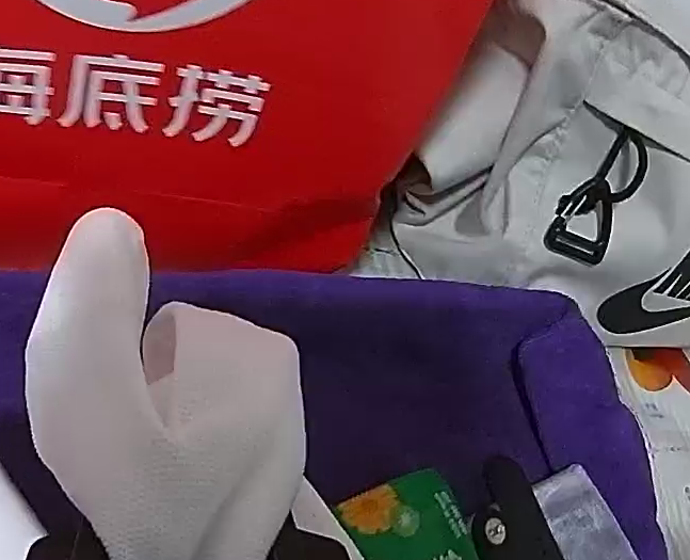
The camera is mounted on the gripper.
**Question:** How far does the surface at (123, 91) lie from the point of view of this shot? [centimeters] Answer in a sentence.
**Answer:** In camera coordinates, the surface at (123, 91) has a depth of 18.3 cm.

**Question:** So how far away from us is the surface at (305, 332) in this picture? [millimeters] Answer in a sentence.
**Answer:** From the viewpoint of this photo, the surface at (305, 332) is 248 mm away.

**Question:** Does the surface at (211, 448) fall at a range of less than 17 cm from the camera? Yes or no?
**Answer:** yes

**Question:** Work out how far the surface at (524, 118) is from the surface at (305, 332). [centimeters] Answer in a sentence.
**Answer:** The distance of the surface at (524, 118) from the surface at (305, 332) is about 13.1 cm.

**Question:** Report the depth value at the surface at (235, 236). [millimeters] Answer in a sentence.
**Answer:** The surface at (235, 236) is at a depth of 241 mm.

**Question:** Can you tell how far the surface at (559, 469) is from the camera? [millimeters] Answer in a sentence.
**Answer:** The estimated depth of the surface at (559, 469) from the camera is 269 mm.

